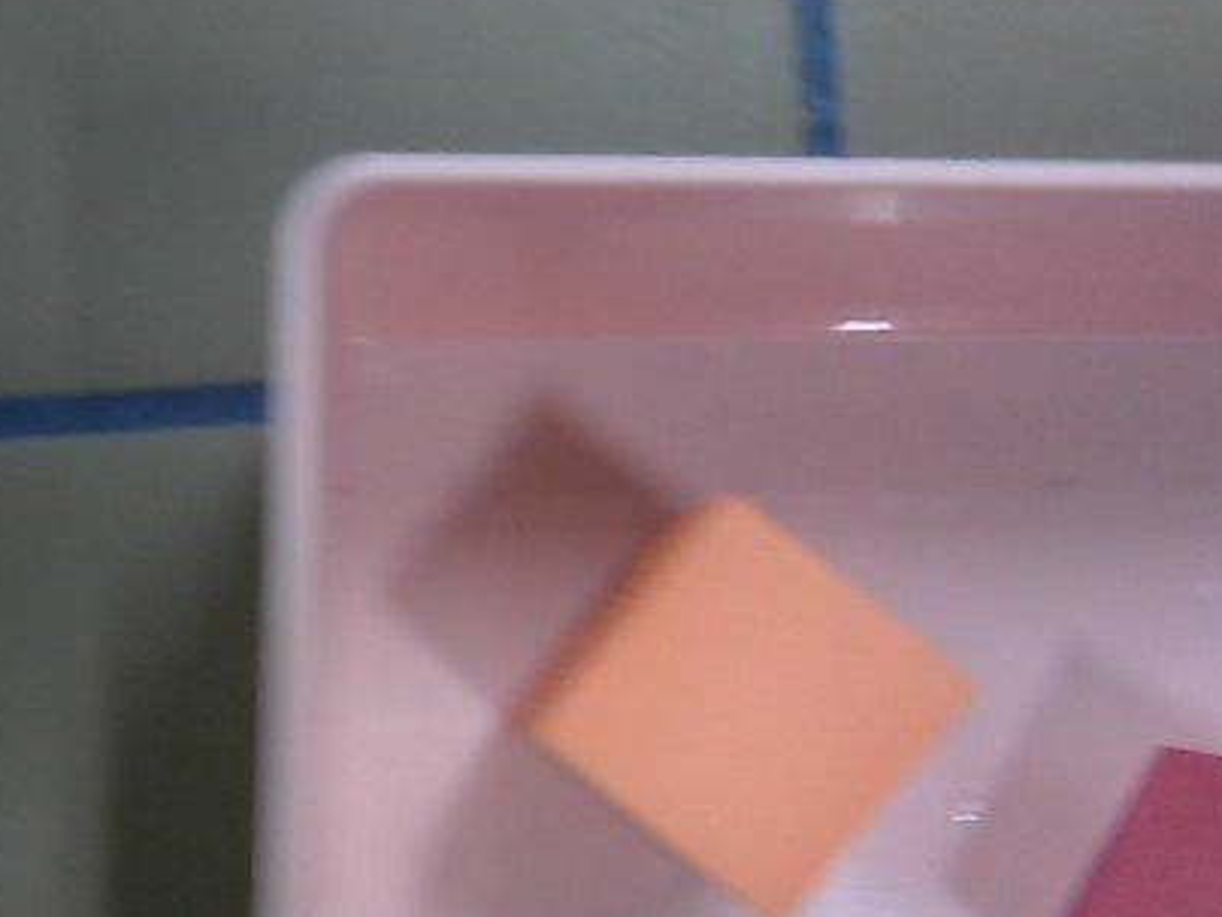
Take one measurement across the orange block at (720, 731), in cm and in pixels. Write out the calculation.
Physical size ≈ 6.2 cm
Endpoints: (646, 824), (843, 580)
Size in pixels = √((843 - 646)² + (824 - 580)²) = 314 px
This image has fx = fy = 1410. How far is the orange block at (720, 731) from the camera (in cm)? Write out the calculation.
Depth = focal length · physical size / size in pixels = 1410 · 6.2 / 314 = 27.8 cm
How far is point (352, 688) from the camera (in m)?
0.330
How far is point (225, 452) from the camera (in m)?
0.330
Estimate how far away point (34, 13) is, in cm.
32.7
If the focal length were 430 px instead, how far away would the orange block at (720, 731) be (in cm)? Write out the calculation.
Depth = focal length · physical size / size in pixels = 430 · 6.2 / 314 = 8.5 cm
